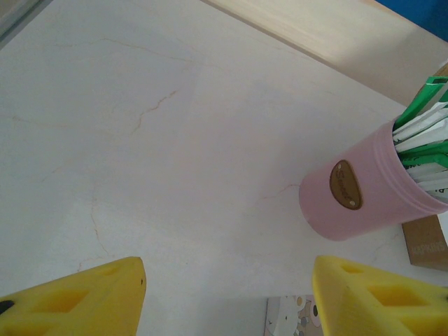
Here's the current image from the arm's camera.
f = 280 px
Question: Suppose a robot must pull the pink cup, not push it, so it ends up further off-centre in the image. Which side of the pink cup should the gripper hold, left or right?
Answer: right

Question: Say someone nudges the pink cup straight toward the middle of the picture. Would it slide right or left?
Answer: left

